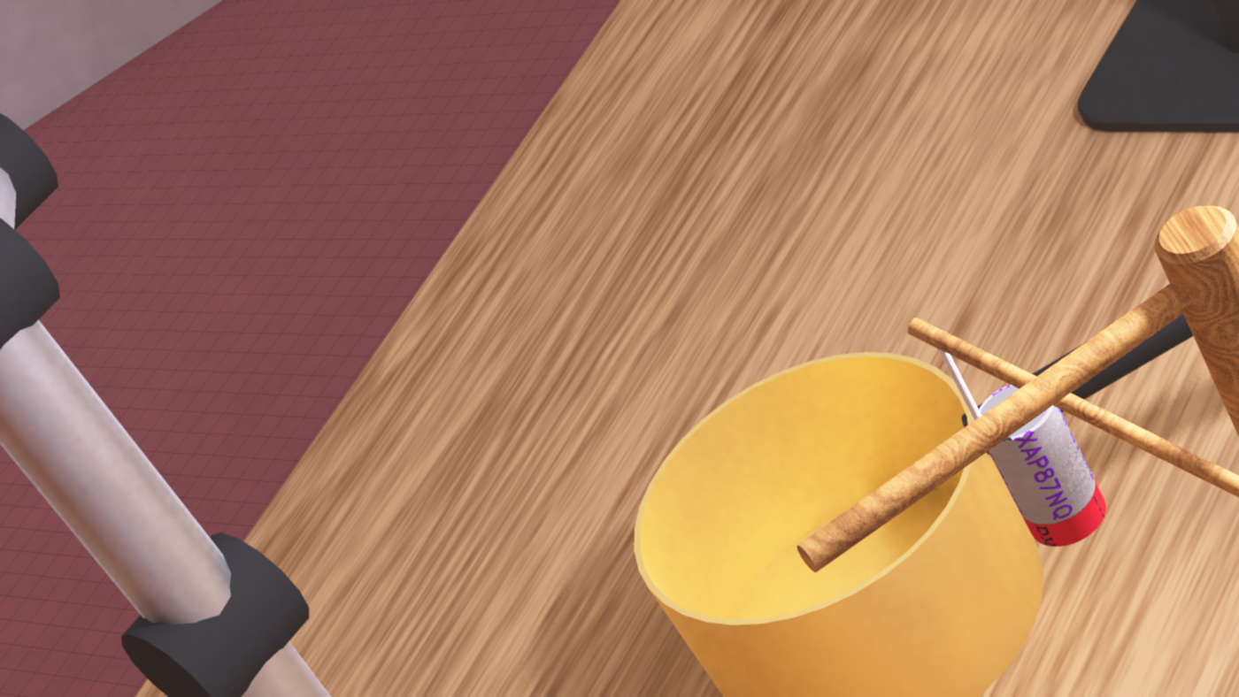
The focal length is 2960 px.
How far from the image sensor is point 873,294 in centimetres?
159.6

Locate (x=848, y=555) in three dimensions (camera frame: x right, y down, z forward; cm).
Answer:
(11.2, 10.2, 144.6)

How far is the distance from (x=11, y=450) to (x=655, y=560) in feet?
1.05

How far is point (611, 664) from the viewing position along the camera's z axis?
1471mm

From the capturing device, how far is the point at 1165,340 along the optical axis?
1.31 meters

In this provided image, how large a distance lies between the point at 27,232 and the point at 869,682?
2885 millimetres

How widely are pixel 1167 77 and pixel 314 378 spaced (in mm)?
1970

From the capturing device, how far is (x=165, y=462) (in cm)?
346.5

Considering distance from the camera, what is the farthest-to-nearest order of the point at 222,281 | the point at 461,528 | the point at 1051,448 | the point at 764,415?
1. the point at 222,281
2. the point at 461,528
3. the point at 764,415
4. the point at 1051,448

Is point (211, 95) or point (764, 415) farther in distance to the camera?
point (211, 95)

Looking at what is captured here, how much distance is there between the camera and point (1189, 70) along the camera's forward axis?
5.252 feet

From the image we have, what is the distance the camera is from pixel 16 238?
3.885 feet

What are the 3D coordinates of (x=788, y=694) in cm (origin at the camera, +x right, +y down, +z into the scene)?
(7.6, 15.6, 133.3)

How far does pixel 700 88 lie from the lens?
1.83m

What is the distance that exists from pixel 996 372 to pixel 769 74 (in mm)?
931

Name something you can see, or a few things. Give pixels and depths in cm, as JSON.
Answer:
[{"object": "pot", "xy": [803, 479], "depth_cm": 145.7}]

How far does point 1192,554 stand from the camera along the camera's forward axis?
4.429 ft
